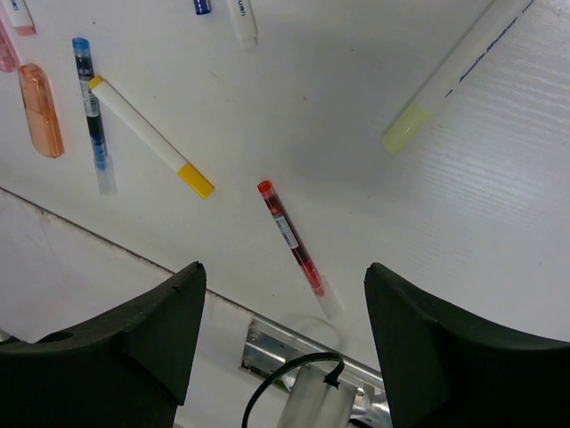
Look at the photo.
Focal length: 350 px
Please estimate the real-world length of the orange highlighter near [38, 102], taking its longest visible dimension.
8.1 cm
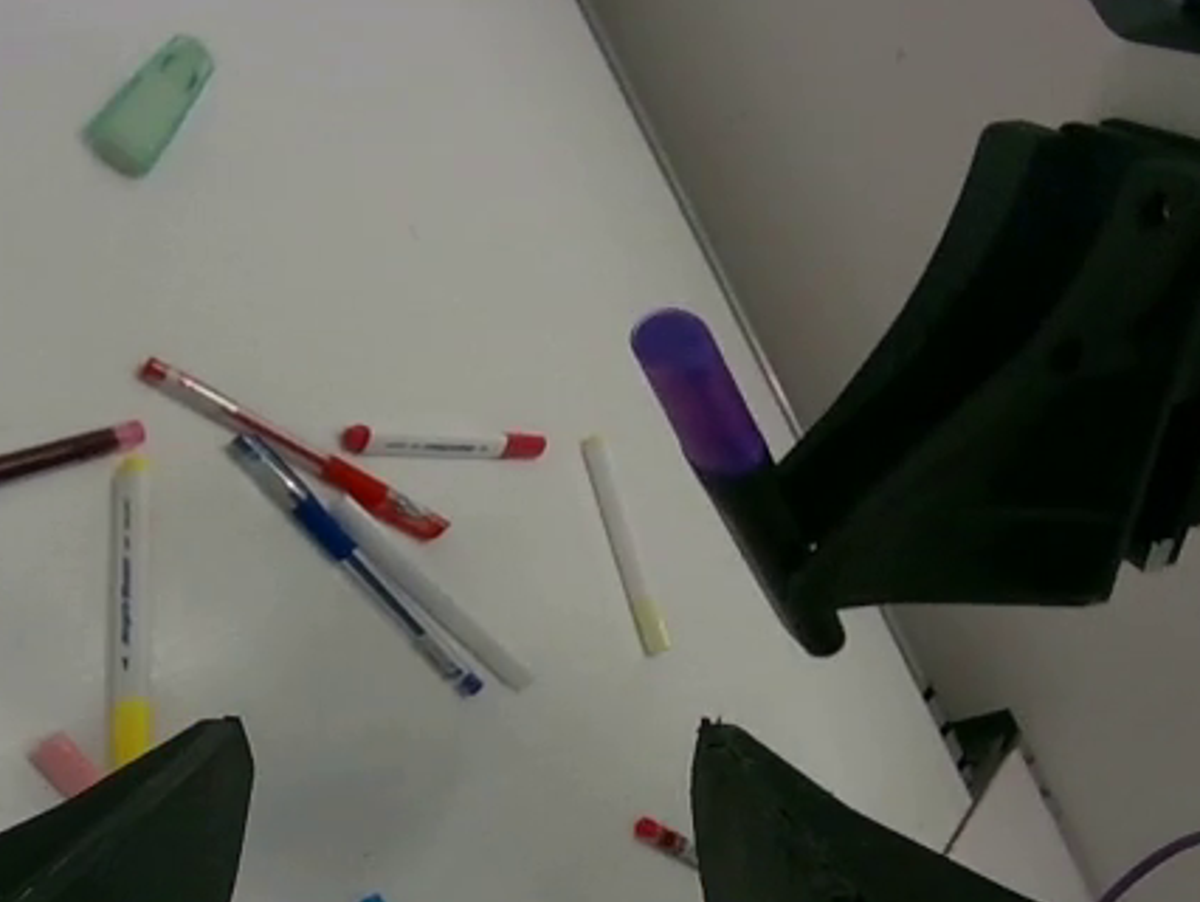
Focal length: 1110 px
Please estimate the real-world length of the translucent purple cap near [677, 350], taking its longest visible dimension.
3.9 cm
